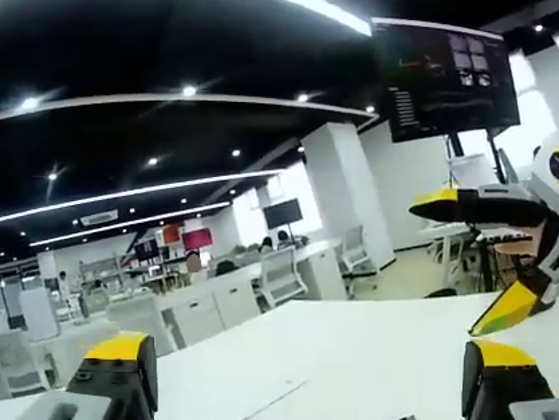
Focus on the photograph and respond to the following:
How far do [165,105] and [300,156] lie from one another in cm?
300.2

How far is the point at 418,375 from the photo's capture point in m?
0.407

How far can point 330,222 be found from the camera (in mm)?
4516

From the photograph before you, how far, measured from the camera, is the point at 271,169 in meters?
5.562

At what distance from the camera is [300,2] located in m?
1.433

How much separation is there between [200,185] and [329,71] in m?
3.450

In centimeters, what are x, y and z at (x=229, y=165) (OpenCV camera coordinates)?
(-96.6, -85.0, 538.9)

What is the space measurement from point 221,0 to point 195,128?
6.962 ft

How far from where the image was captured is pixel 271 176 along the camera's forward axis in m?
5.799

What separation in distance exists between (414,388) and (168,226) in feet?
19.763

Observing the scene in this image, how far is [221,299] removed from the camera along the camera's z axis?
2388mm

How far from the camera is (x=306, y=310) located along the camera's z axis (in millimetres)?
1046

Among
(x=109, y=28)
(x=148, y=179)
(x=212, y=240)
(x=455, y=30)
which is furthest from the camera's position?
(x=212, y=240)

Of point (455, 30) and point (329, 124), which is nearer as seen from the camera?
point (455, 30)

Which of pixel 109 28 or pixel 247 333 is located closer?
pixel 247 333

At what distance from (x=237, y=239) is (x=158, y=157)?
89.54 inches

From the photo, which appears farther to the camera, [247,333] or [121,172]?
[121,172]

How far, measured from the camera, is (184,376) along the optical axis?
2.237 ft

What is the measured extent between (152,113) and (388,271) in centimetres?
389.5

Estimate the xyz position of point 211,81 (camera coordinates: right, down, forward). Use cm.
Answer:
(-78.1, -141.5, 285.2)

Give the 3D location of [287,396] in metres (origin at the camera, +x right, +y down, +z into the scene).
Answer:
(0.008, 0.377, 0.485)

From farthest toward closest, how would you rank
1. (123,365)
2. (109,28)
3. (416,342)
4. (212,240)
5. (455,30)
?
(212,240) > (109,28) > (455,30) > (416,342) > (123,365)

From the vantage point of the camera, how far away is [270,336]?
0.872 metres
